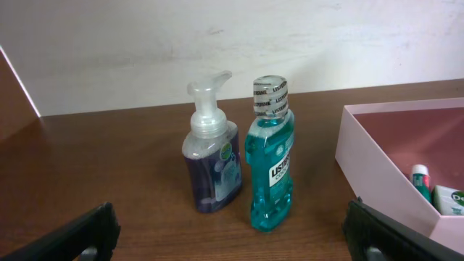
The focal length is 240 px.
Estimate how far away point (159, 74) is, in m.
0.595
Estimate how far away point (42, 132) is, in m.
0.560
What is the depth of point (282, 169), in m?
0.239
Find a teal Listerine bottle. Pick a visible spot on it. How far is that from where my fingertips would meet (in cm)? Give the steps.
Where the fingertips would meet: pixel (230, 214), depth ≈ 9.5 cm
Teal Listerine bottle: pixel (270, 138), depth ≈ 21.1 cm
Ahead = object depth − fingertip depth = 21.1 − 9.5 = 11.6 cm
Right of the fingertips ≈ 3.4 cm
Down from the fingertips ≈ -2.7 cm
Total distance = √(ahead² + right² + down²) = √(11.6² + 3.4² + (-2.7)²) = 12.4 cm
